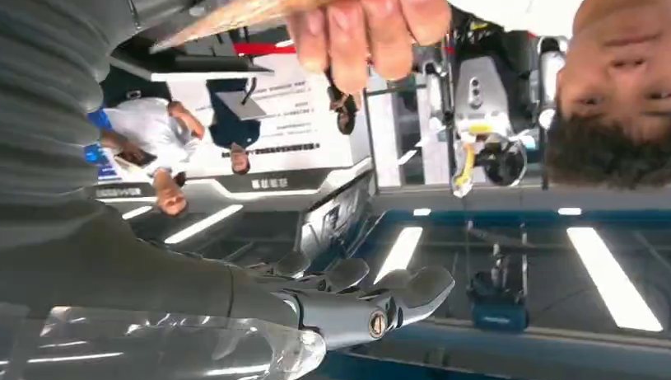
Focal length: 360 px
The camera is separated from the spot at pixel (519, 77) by 65 inches.
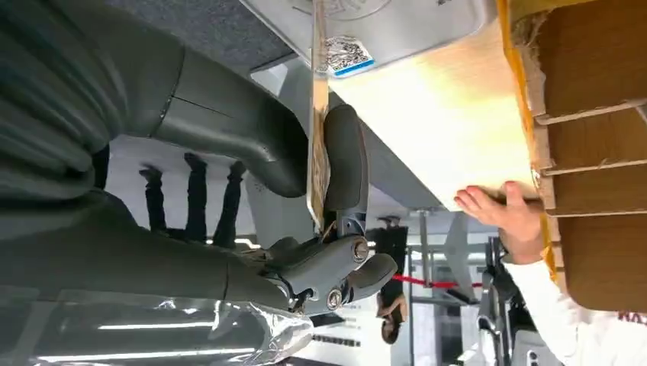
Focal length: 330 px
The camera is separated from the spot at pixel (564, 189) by 5 inches.
